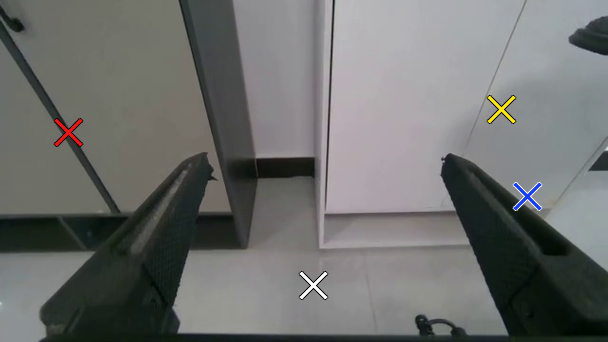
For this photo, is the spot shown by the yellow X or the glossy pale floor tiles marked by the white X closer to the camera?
the spot shown by the yellow X
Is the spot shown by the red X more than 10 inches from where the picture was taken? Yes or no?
yes
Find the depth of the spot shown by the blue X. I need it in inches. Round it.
approx. 21 inches
